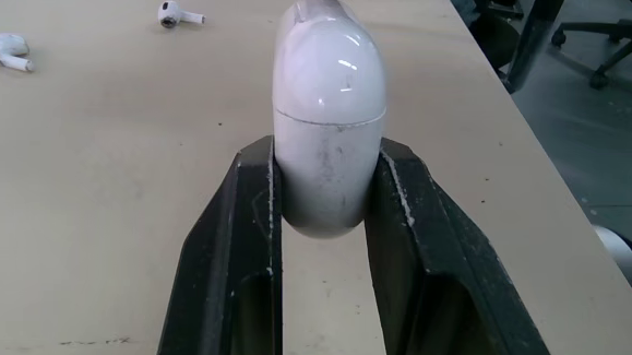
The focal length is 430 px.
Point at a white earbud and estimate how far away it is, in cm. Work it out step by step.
Location: (171, 13)
Edge pixels: (158, 14), (201, 14)
Span in pixels = 201 − 158 = 43 px
Actual span ≈ 2.6 cm
Depth = focal length × actual span ÷ span in pixels = 430 × 2.6 ÷ 43 = 26.0 cm
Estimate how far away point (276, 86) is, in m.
0.08
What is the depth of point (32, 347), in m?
0.12
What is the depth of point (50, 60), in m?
0.23
